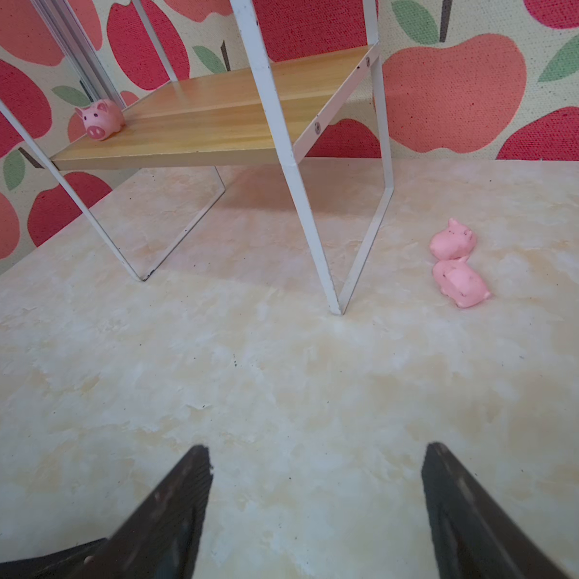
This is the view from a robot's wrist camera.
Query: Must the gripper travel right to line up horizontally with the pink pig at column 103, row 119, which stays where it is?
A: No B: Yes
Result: A
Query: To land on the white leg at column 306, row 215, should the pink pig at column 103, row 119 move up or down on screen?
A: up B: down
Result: B
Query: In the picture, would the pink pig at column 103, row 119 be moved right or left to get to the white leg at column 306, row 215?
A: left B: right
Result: B
